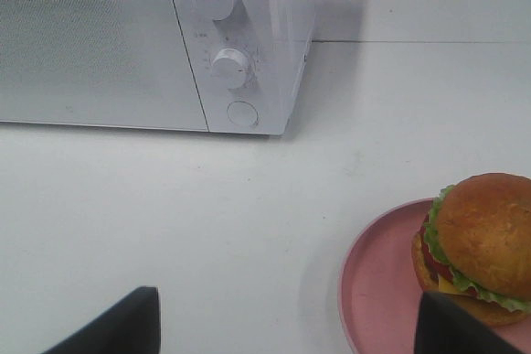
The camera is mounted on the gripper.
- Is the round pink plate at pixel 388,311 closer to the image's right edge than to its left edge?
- Yes.
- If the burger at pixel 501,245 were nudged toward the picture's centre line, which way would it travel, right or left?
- Left.
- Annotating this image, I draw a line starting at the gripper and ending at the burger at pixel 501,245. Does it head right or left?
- Right.
